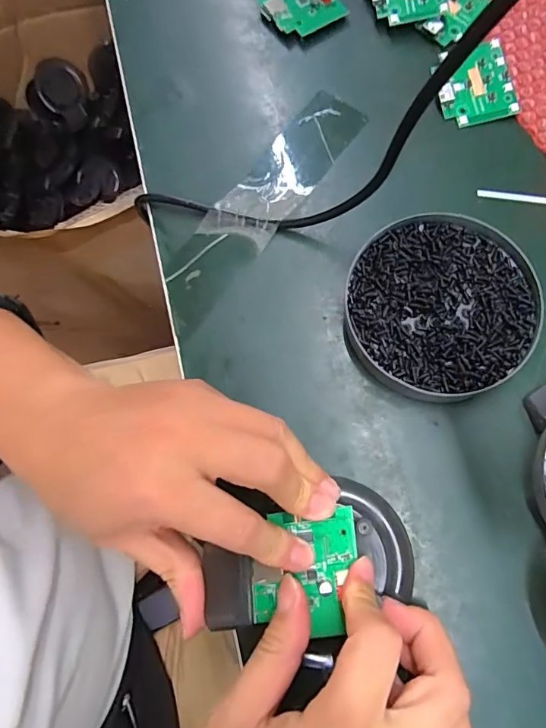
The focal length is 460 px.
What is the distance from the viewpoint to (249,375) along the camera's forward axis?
279mm

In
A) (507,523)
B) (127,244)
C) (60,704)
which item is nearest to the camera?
(507,523)

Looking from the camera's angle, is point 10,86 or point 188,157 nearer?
point 188,157

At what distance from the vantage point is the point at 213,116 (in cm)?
33.1

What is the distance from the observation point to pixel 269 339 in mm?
285

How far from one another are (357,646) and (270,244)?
0.750 feet

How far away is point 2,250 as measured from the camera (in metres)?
0.489

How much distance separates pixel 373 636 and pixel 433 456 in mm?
102

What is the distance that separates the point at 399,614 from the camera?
220 mm

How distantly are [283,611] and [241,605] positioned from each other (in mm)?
25

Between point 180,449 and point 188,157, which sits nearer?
point 180,449

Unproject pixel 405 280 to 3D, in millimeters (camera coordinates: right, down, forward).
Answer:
(80, -49, 264)

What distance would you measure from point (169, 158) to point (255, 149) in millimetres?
60

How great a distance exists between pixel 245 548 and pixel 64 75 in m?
0.977

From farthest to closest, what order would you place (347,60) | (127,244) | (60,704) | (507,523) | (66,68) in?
(66,68)
(127,244)
(347,60)
(60,704)
(507,523)

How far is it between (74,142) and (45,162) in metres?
0.069

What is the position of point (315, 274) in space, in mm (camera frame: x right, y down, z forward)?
(30, -57, 295)

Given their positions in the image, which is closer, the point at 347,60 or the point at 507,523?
the point at 507,523

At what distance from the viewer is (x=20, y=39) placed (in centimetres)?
83.8

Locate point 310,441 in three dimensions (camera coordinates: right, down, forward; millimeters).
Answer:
(24, 44, 264)

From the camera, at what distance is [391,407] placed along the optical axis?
264 mm

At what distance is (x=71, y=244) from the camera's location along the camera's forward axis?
463mm

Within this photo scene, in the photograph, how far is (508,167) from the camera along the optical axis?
299 mm
